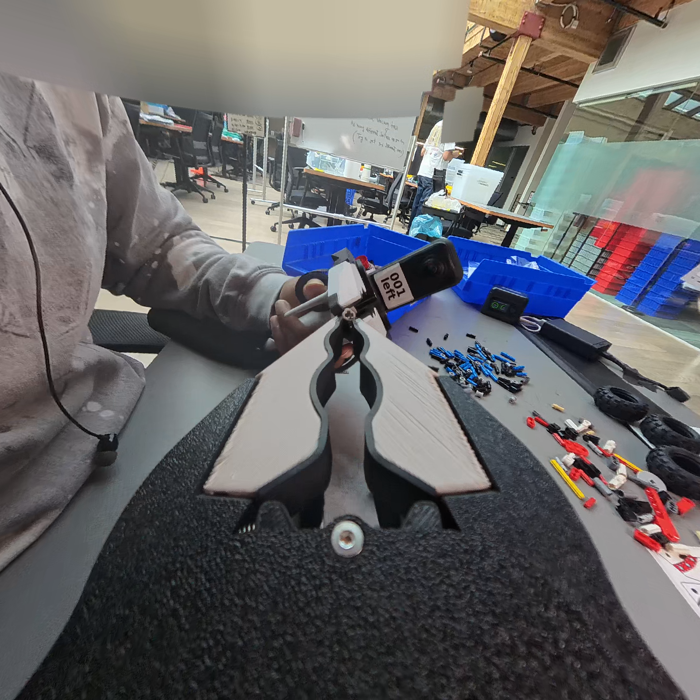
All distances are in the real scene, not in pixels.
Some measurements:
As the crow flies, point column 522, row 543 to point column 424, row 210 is 3.317 m.
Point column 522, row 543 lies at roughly 0.055 m from the camera.
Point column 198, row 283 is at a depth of 0.343 m.
